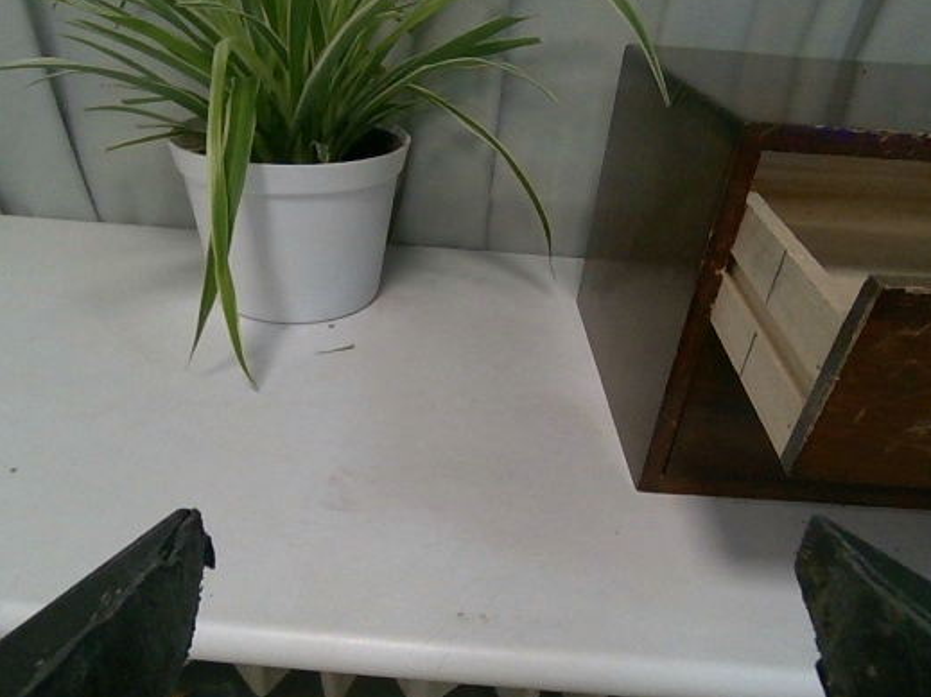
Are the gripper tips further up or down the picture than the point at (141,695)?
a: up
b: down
a
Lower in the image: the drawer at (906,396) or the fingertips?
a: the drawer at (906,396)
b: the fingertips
b
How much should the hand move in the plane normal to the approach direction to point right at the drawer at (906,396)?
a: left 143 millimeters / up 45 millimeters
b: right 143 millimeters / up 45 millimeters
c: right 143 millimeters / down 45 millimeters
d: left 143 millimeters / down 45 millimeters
c
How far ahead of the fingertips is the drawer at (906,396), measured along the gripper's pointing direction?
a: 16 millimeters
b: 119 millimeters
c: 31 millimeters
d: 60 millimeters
b
